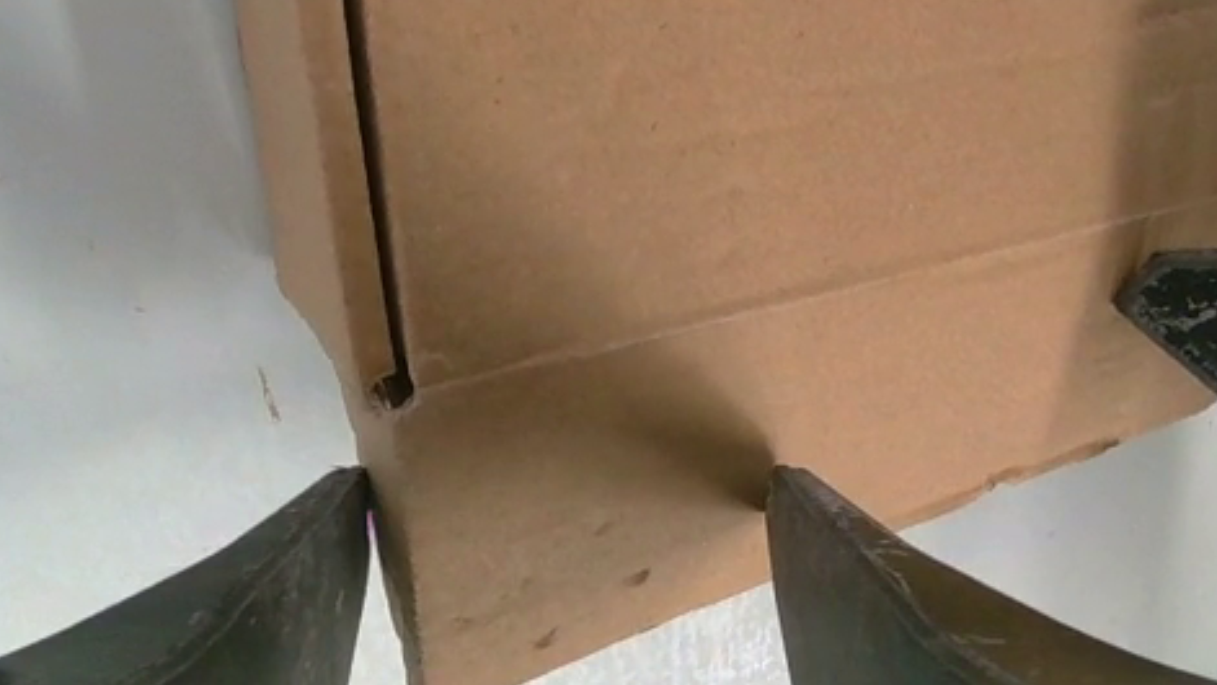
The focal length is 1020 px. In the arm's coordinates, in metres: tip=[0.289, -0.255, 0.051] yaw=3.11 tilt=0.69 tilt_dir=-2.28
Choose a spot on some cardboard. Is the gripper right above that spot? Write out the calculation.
Cardboard: pixel (737, 86)
Where the gripper would land: (573, 477)
Offset right in the picture: about 0.009 m
Offset up in the picture: about 0.057 m
Picture right, in the arm's axes = (cos(yaw), sin(yaw)) = (cos(3.11), sin(3.11)) = (-1.000, 0.032)
Picture up, in the arm's axes = (-sin(yaw), cos(yaw)) = (-0.032, -1.000)
Move = offset right * picture right + offset up * picture up = 0.009 * (-1.000, 0.032) + 0.057 * (-0.032, -1.000) = (-0.011, -0.057) m
Goal = tip + move = (0.289, -0.255) + (-0.011, -0.057) = (0.278, -0.312) m
Length of the move = sqrt((-0.011)^2 + (-0.057)^2) = 0.058 m
Lined up (within 0.02 m)? 0.058 >= 0.02, so no
